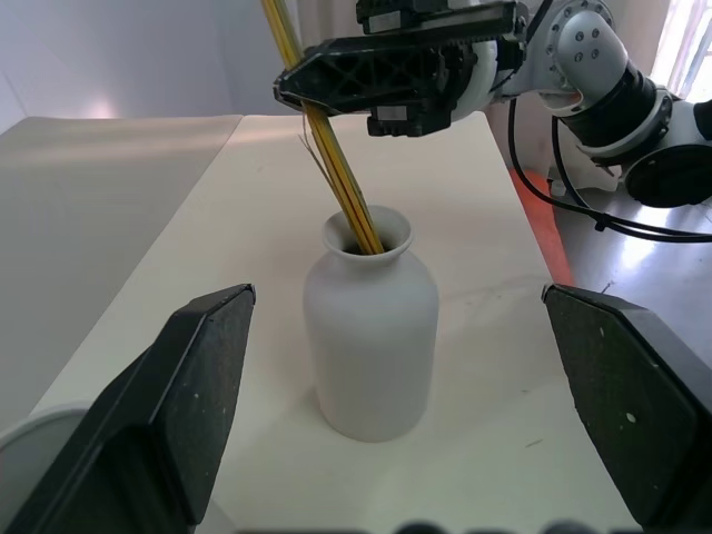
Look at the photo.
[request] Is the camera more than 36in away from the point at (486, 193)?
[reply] No
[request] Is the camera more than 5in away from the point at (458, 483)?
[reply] Yes
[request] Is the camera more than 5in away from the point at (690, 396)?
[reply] No
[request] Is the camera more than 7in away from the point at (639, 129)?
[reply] Yes
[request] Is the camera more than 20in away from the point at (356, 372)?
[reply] No
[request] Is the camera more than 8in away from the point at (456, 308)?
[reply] Yes
